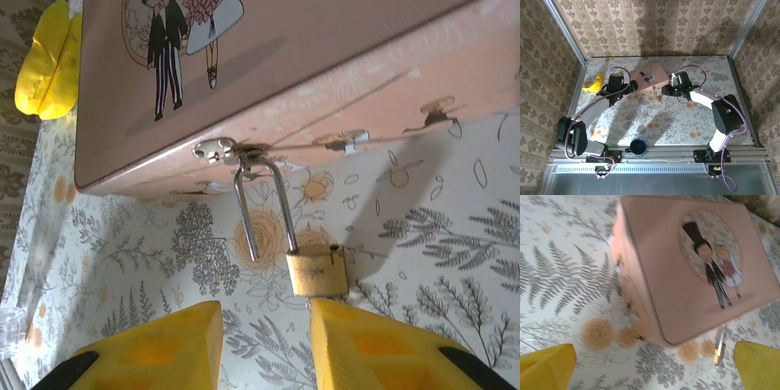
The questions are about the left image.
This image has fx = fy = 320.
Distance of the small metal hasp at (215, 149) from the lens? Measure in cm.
14.2 centimetres
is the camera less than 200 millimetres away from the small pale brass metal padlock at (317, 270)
yep
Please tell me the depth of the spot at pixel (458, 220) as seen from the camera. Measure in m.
0.145 metres
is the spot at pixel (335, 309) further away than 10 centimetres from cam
nope
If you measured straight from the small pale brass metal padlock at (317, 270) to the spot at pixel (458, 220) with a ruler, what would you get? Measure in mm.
70 millimetres
